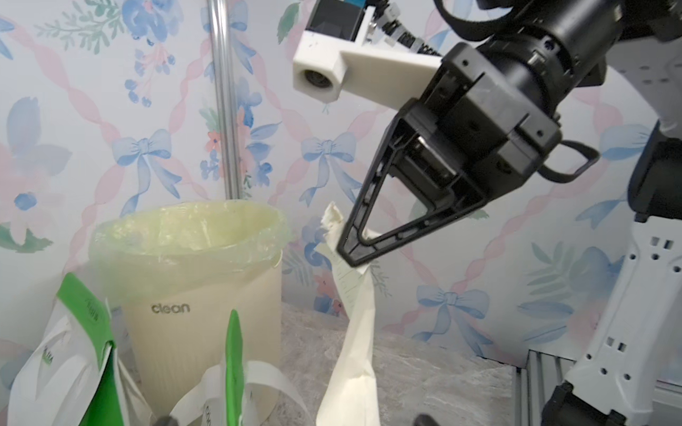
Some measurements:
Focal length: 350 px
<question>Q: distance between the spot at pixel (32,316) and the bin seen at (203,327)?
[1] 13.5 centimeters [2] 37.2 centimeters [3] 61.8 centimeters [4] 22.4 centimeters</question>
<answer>[2]</answer>
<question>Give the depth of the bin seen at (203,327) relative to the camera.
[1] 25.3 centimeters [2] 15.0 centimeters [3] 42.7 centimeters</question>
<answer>[3]</answer>
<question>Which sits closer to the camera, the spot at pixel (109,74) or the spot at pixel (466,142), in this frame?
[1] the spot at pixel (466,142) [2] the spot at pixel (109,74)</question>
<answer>[1]</answer>
